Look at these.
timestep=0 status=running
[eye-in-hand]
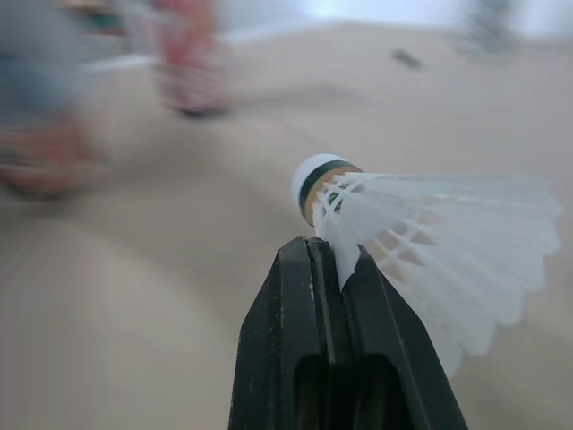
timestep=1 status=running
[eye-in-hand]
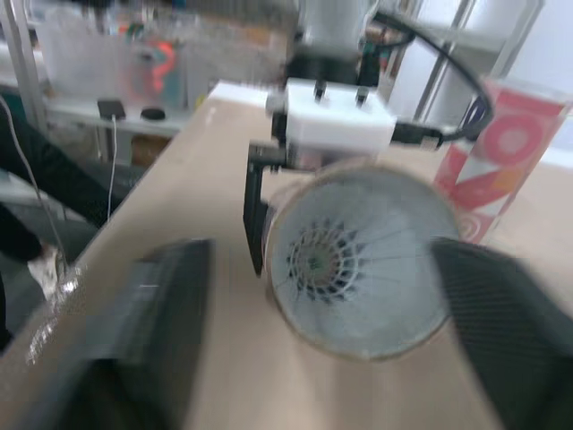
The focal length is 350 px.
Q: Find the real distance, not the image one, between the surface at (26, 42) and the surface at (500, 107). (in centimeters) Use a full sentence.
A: The segment joining the surface at (26, 42) and the surface at (500, 107) has a length of 116.8 centimetres.
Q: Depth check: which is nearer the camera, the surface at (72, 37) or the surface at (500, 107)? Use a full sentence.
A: Between the surface at (72, 37) and the surface at (500, 107), the lens is nearest to the surface at (500, 107).
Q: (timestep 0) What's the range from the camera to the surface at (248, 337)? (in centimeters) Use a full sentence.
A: Looking through the camera, the surface at (248, 337) is about 6.2 centimetres away.
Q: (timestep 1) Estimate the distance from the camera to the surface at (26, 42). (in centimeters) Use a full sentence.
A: The distance from the camera to the surface at (26, 42) comes out to 94.2 centimetres.
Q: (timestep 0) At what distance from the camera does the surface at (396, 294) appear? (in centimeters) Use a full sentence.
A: Relative to the camera, the surface at (396, 294) sits at a depth of 6.7 centimetres.
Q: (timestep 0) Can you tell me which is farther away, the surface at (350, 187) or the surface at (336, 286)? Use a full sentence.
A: For the surface at (350, 187) versus the surface at (336, 286), the deeper object is the surface at (350, 187).
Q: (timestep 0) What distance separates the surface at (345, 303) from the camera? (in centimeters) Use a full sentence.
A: Relative to the camera, the surface at (345, 303) sits at a depth of 6.5 centimetres.
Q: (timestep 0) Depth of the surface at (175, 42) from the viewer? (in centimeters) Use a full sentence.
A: The camera is separated from the surface at (175, 42) by 33.1 centimetres.
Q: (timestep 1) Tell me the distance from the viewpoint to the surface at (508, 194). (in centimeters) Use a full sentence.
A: The surface at (508, 194) lies at roughly 30.3 centimetres from the camera.
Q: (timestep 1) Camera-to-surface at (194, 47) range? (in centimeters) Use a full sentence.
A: The surface at (194, 47) has a depth from the camera of 110.1 centimetres.
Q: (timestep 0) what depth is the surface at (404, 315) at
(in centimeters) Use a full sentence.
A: Relative to the camera, the surface at (404, 315) sits at a depth of 6.4 centimetres.
